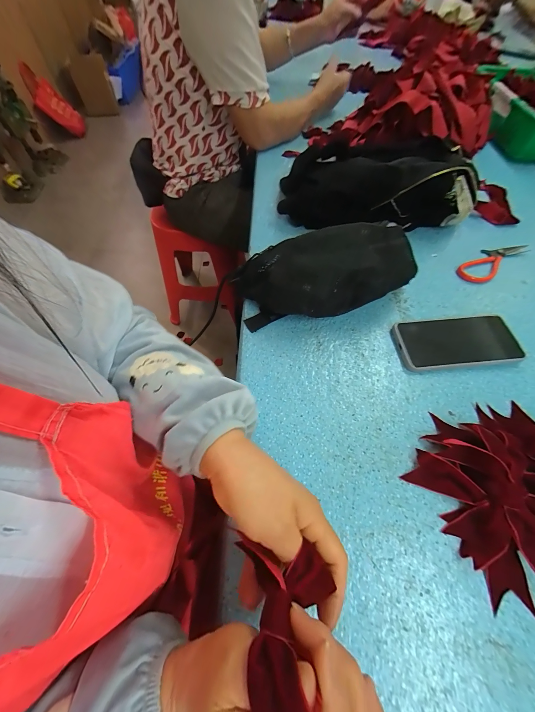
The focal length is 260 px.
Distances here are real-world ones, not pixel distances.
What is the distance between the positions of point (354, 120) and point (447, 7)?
0.950m

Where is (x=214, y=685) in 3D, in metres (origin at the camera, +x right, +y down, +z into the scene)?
(-0.029, 0.178, 0.142)

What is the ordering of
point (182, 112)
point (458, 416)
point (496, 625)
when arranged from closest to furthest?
point (496, 625) < point (458, 416) < point (182, 112)

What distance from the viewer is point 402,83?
531mm

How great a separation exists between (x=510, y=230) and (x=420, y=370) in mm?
389

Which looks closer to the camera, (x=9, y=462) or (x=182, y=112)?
(x=9, y=462)

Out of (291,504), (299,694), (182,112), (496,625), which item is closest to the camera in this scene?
(299,694)

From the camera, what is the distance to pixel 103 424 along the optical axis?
20.3 cm

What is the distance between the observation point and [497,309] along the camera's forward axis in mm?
401

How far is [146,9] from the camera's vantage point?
472 millimetres

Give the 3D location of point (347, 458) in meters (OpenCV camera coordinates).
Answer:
(0.091, 0.117, 0.300)

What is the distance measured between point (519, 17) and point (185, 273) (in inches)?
70.07

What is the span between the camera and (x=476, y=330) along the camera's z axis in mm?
367

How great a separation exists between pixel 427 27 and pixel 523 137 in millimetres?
642

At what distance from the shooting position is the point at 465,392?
340 millimetres

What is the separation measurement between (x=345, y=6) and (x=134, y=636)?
1157mm

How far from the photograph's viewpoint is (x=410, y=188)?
1.401 ft

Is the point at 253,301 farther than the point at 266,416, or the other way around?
the point at 253,301

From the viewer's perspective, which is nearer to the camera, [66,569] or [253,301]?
[66,569]

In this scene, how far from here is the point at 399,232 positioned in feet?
1.318

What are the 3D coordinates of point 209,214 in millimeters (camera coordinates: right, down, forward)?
(-163, -400, 743)

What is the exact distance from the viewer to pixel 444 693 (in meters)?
0.212

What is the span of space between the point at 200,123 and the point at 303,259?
0.528m
